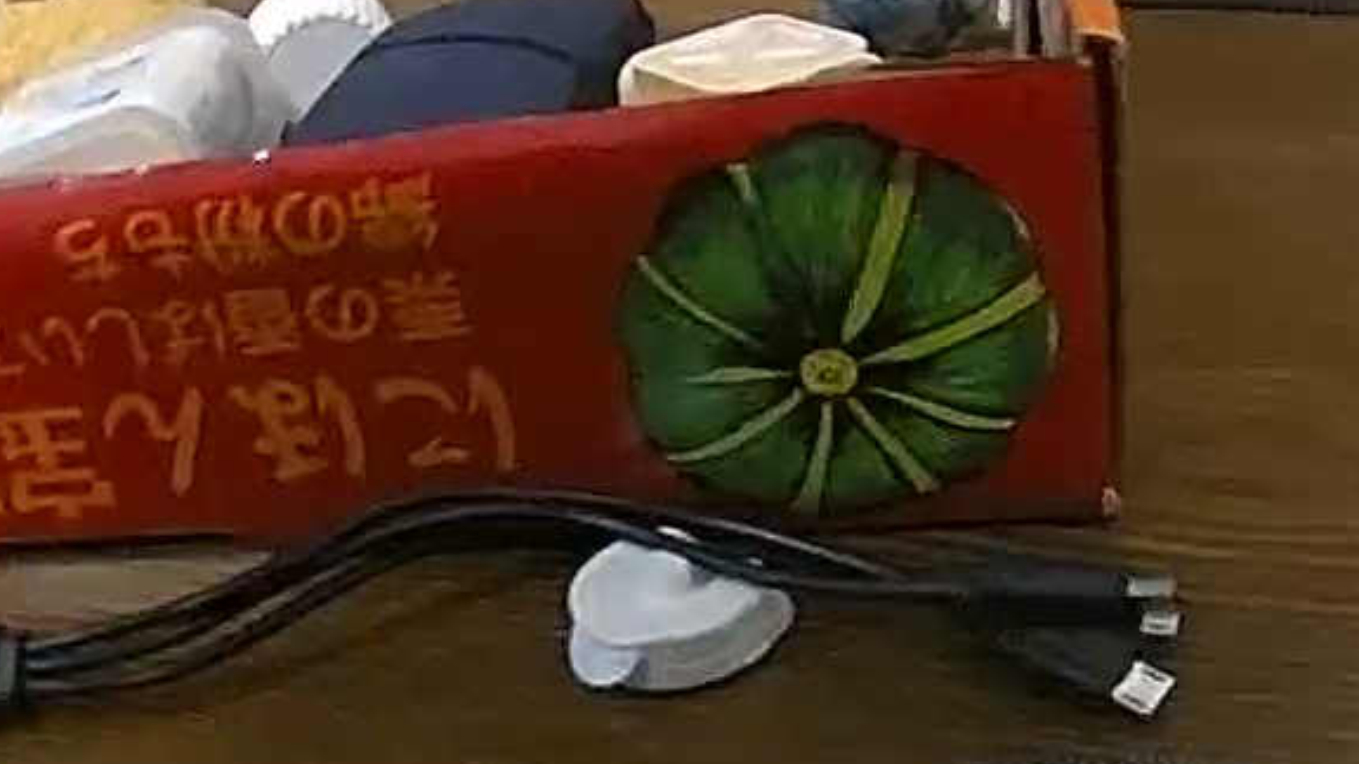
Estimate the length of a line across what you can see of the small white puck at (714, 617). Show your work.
Actual size: about 3.1 cm
Edge pixels: (567, 617), (796, 617)
Apparent size = 796 - 567 = 229 px
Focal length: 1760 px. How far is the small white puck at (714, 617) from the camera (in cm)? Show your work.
Depth = focal length * actual size / apparent size = 1760 * 3.1 / 229 = 23.8 cm
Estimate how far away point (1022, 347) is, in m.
0.228
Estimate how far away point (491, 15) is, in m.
0.391
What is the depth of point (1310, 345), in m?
0.284
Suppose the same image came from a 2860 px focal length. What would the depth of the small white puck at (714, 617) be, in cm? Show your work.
Depth = focal length * actual size / apparent size = 2860 * 3.1 / 229 = 38.7 cm
